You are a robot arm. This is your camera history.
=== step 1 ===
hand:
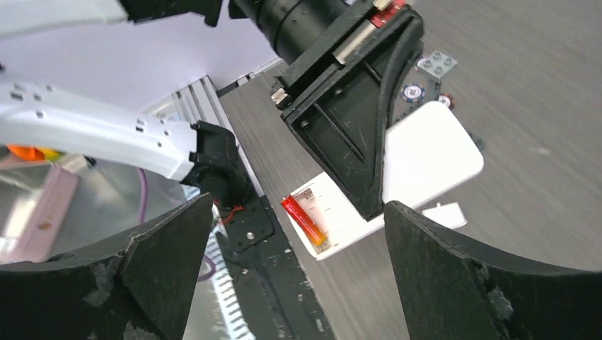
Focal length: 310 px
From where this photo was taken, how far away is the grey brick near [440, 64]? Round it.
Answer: It's 36 centimetres away.
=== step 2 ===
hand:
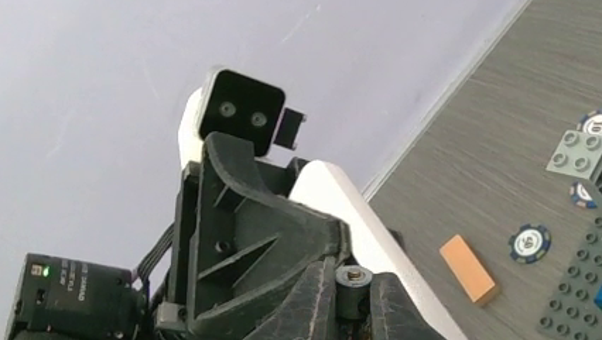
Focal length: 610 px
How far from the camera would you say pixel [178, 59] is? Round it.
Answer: 65 centimetres from the camera.
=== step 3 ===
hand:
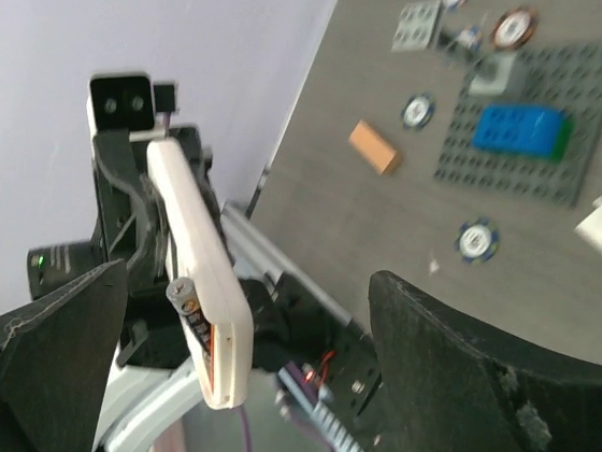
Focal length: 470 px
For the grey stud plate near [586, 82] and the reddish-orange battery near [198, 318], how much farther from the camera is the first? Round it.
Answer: I'd say 22 centimetres.
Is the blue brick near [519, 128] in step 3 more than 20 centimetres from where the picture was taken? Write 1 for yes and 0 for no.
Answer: 1
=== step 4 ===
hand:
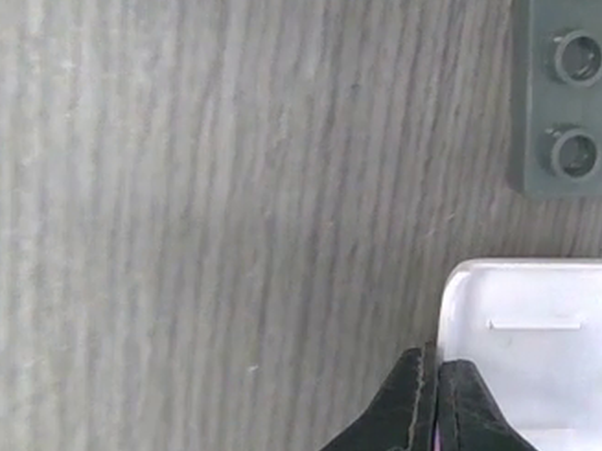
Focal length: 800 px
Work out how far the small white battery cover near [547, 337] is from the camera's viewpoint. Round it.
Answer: Maybe 14 centimetres.
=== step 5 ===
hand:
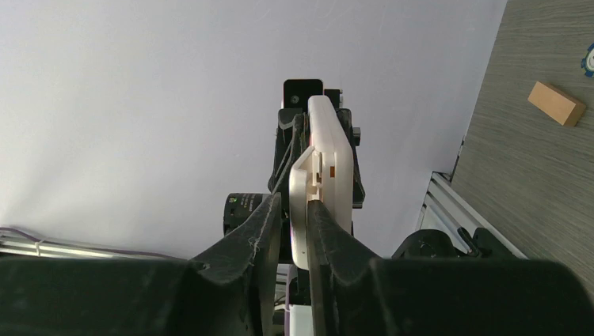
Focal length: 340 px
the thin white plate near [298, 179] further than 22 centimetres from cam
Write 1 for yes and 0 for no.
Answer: 0
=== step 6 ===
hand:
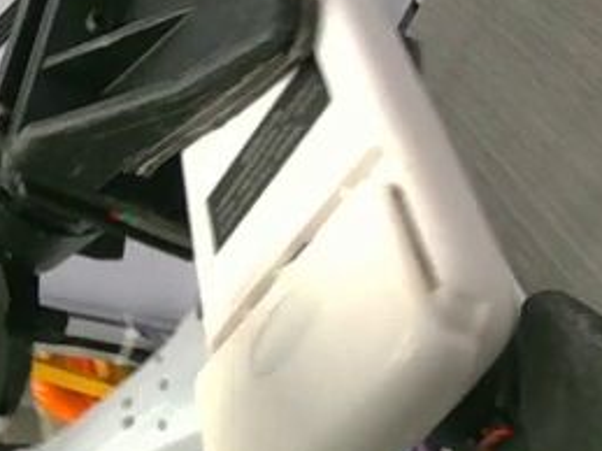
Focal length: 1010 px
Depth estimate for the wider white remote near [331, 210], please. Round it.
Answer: Around 15 centimetres.
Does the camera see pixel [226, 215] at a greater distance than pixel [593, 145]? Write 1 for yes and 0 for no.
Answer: 0
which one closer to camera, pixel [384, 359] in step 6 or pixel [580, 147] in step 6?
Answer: The nearer one is pixel [384, 359] in step 6.
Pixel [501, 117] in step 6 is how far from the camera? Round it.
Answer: Close to 54 centimetres.
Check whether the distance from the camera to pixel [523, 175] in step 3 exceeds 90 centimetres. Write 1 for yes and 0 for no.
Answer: 0
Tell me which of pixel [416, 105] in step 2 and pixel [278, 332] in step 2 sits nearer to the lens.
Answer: Pixel [278, 332] in step 2 is closest.
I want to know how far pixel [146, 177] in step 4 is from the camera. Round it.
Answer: About 14 centimetres from the camera.
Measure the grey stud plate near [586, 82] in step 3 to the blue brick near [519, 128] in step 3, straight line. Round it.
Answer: 7 centimetres or so.
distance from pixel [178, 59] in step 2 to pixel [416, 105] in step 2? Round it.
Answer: Best guess: 31 centimetres.
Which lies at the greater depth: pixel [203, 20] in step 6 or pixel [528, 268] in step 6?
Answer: Pixel [528, 268] in step 6 is deeper.
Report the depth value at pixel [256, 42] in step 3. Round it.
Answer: I'd estimate 69 centimetres.
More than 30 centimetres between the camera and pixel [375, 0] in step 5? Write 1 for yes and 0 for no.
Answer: 1
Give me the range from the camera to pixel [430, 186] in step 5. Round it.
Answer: 71 centimetres or so.
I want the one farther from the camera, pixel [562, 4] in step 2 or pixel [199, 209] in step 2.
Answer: Pixel [562, 4] in step 2 is more distant.
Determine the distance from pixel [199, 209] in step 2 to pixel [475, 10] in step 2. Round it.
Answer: I get 61 centimetres.
